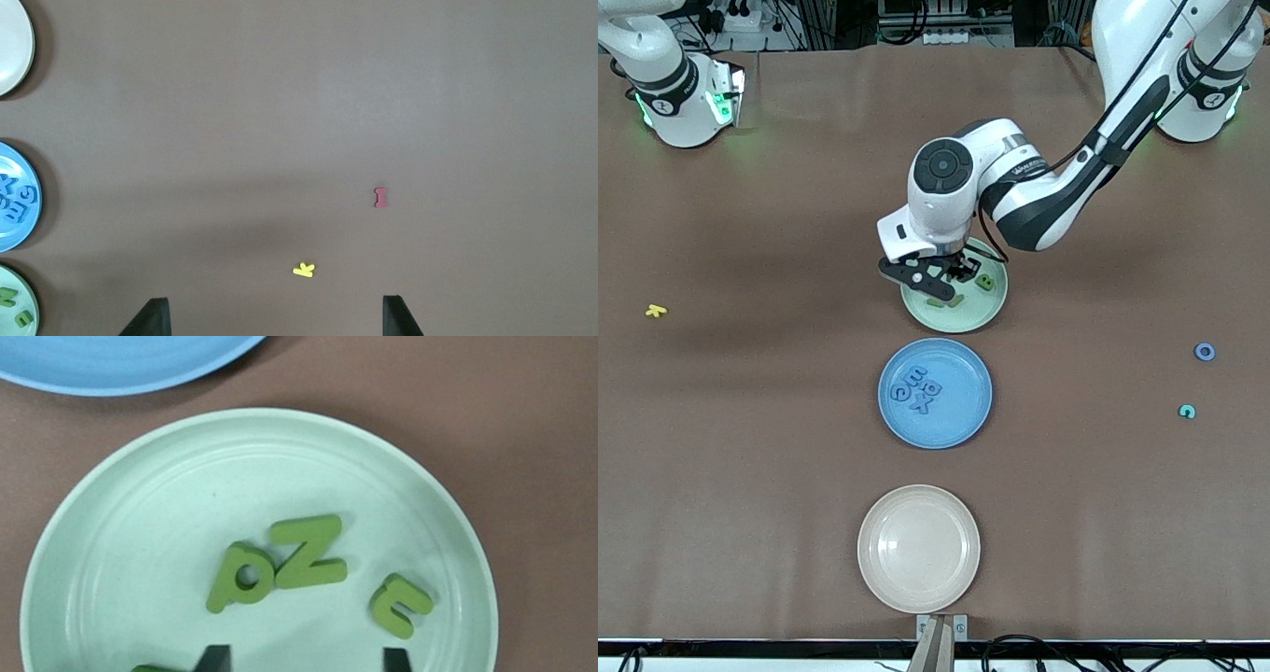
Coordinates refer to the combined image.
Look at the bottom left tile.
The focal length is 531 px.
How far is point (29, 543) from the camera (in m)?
0.231
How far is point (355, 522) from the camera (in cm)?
23.1
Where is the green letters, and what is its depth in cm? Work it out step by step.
Position in the image: (294, 562)
Endpoints: (304, 517), (313, 585)
Apparent size = √((313 − 304)² + (585 − 517)²) = 69 px
Actual size ≈ 3.0 cm
Depth = focal length × actual size / apparent size = 531 × 3.0 / 69 = 23.1 cm
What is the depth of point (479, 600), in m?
0.221
